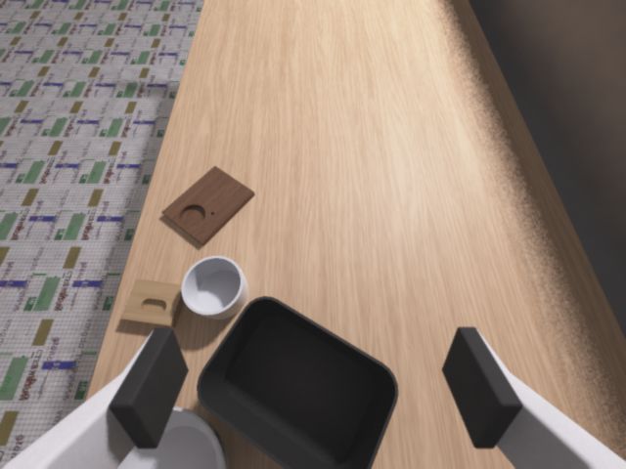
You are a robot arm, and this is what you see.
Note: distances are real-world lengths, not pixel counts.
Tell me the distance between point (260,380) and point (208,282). 158 mm
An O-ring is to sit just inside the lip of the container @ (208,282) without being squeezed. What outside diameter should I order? 74 mm
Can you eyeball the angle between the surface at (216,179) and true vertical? 90°
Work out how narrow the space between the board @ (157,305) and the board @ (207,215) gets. 70 mm
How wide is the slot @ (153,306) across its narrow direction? 19 mm
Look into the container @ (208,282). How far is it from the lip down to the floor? 46 mm
